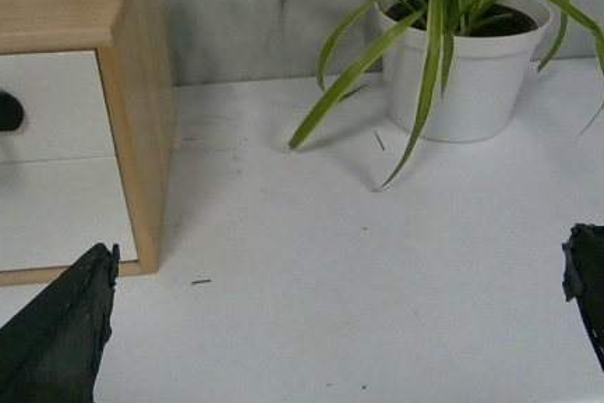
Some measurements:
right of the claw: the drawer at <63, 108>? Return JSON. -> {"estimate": false}
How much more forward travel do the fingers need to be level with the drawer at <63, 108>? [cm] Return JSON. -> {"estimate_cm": 23.8}
